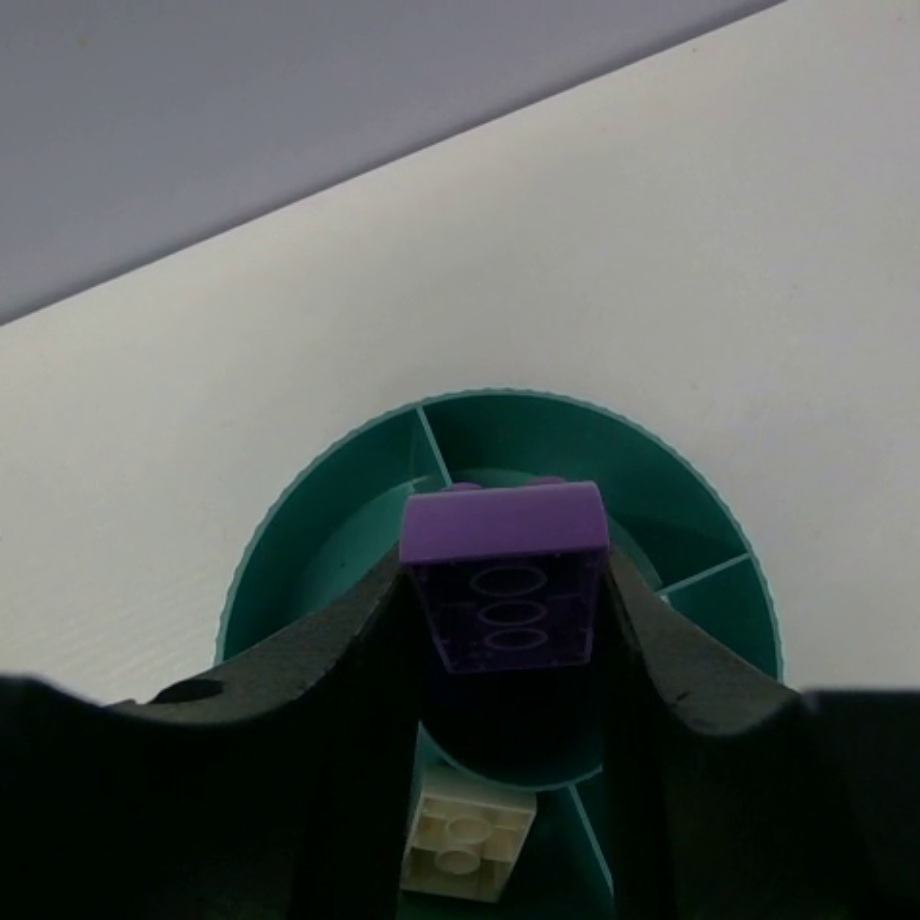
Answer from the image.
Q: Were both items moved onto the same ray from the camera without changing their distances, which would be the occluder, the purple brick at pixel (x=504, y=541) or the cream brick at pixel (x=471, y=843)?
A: the purple brick
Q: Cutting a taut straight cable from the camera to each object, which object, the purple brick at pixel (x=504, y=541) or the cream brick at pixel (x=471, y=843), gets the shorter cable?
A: the purple brick
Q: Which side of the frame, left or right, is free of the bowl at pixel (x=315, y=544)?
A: right
